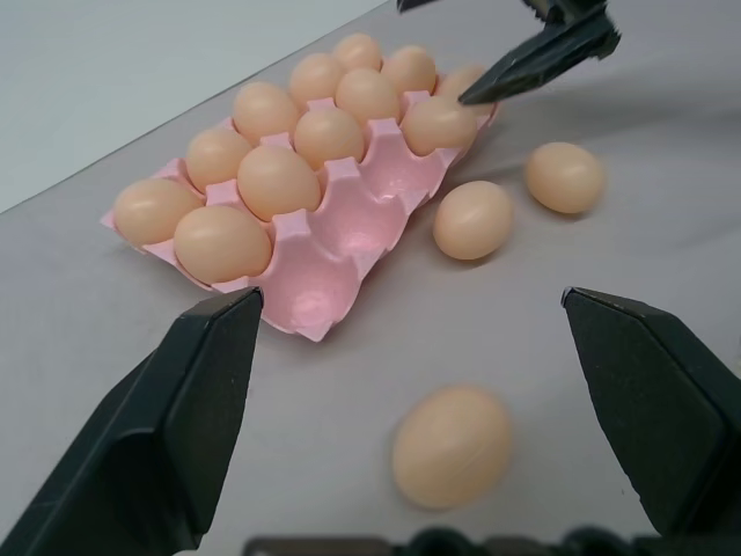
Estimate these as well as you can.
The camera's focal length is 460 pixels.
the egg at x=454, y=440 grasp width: 41 millimeters
